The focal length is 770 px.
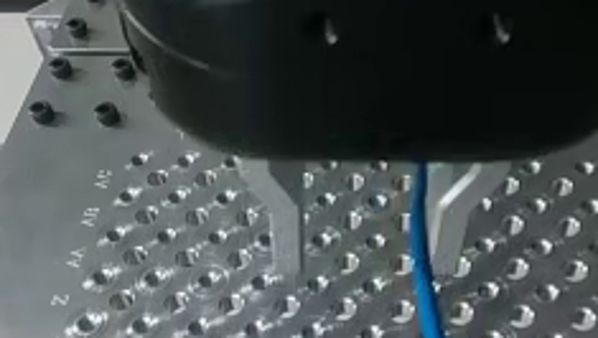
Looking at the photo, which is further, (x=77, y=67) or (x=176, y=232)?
(x=77, y=67)

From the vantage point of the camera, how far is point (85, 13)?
1.312ft

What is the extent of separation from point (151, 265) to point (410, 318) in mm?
98

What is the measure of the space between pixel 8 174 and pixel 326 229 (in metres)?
0.138

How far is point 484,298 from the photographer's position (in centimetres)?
26.7

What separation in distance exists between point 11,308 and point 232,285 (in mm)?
80

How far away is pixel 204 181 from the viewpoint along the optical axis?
31.8 centimetres

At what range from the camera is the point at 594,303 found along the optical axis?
26.1 centimetres

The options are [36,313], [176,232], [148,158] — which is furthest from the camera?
[148,158]

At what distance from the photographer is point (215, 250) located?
0.289 m

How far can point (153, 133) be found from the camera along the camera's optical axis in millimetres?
336

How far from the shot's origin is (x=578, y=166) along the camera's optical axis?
306 millimetres

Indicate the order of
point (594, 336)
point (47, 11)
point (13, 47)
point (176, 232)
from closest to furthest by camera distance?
point (594, 336) < point (176, 232) < point (47, 11) < point (13, 47)

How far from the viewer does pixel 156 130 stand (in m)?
0.338

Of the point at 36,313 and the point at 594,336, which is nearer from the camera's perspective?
the point at 594,336

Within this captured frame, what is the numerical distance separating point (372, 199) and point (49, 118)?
15.0 centimetres

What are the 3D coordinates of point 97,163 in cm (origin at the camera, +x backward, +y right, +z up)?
(-32.7, -8.4, 0.2)

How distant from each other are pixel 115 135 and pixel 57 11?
0.423 feet

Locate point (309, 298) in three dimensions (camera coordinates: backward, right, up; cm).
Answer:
(-27.2, 0.4, -4.6)

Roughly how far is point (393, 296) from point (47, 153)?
0.162 m

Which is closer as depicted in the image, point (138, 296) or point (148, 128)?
point (138, 296)

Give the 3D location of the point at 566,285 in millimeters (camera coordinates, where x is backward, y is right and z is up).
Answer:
(-267, 93, -41)

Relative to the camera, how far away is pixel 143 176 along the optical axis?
12.56 inches
